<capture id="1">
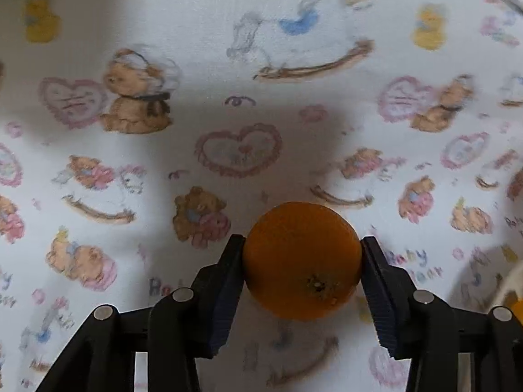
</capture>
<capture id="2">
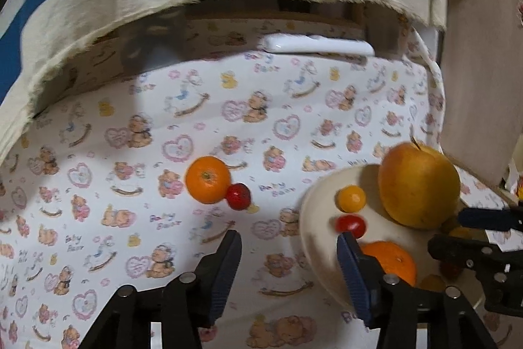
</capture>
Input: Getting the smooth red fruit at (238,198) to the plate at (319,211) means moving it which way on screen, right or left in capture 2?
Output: right
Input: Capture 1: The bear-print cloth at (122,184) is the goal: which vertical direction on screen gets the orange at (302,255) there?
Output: up
